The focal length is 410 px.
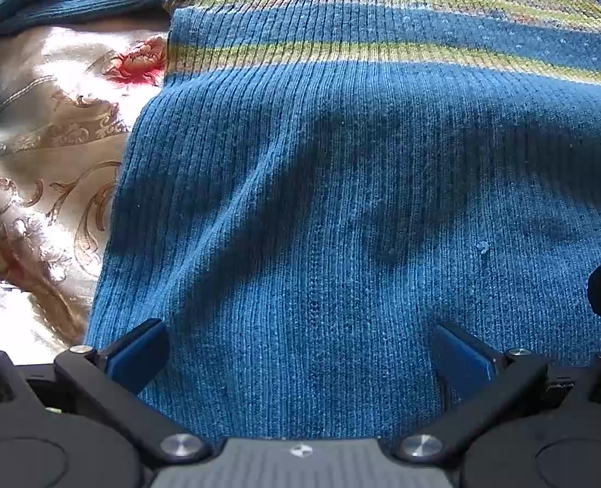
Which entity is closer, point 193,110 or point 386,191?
point 386,191

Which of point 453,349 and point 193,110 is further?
point 193,110

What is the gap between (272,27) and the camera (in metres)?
0.221

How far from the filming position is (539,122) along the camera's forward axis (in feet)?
0.516

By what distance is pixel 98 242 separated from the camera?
0.181m

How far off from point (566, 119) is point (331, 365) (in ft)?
0.501

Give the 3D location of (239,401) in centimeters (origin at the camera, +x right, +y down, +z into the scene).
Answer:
(-2.3, 6.0, 14.6)

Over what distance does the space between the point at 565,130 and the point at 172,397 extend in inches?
8.14

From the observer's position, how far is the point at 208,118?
0.189 metres

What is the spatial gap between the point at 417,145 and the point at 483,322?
78 mm

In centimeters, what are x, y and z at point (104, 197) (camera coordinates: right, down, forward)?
(-9.9, -2.3, 18.8)

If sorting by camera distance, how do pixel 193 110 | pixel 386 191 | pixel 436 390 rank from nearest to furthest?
pixel 436 390, pixel 386 191, pixel 193 110

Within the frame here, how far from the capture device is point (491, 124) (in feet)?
0.525

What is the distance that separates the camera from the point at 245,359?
15.1 centimetres

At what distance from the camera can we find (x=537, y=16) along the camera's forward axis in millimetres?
212

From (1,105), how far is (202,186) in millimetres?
204

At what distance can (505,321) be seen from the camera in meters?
0.138
